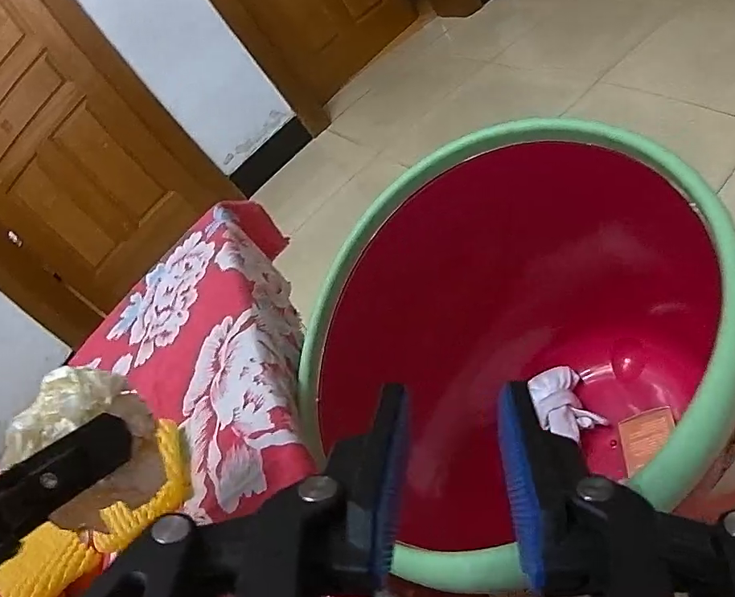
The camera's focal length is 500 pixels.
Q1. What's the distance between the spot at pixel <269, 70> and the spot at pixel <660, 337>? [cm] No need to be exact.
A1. 173cm

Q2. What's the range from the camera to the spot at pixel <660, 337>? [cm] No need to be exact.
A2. 35cm

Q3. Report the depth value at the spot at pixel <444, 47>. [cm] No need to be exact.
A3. 180cm

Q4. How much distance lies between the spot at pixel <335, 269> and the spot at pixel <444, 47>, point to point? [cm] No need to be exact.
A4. 181cm

